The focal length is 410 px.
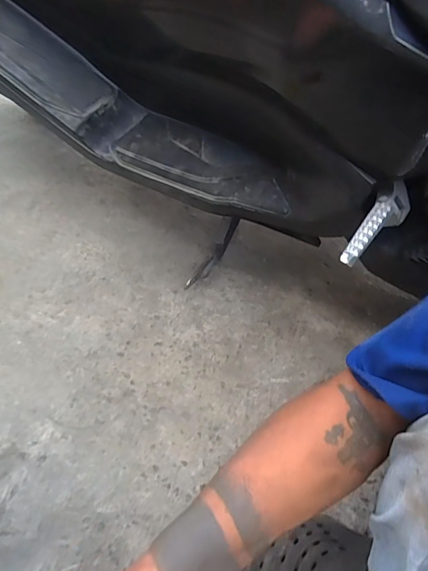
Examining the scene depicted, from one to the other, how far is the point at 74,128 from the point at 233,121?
279 mm

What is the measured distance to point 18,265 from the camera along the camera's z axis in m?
0.883

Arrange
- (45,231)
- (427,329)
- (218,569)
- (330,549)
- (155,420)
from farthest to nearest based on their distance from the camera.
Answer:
(45,231) > (155,420) > (330,549) > (218,569) > (427,329)

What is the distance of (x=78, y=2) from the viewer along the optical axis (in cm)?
67.3

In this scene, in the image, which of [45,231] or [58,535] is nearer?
[58,535]

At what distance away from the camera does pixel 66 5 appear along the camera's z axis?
0.684 meters

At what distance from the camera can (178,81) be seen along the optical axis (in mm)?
636

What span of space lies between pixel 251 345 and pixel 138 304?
0.231 metres

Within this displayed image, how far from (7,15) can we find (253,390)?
0.695 m

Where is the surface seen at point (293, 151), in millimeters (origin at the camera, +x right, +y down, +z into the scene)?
(108, -169, 509)

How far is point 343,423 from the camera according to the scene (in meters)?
0.288

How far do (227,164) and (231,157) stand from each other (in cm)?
1.9

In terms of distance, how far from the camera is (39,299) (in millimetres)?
827

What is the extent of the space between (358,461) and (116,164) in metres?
0.626

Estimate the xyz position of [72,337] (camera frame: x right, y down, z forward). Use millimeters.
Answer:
(-230, 94, 768)

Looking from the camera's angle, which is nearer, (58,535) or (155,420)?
(58,535)

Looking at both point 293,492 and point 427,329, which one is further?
point 293,492

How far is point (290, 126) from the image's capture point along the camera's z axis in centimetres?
47.1

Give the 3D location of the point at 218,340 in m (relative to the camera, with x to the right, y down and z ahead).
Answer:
(0.019, 0.100, 0.734)

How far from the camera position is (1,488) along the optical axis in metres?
0.629

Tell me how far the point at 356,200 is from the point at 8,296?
674mm

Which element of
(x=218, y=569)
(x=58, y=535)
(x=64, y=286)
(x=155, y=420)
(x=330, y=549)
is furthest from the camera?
(x=64, y=286)

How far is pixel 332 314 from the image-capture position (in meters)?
0.736
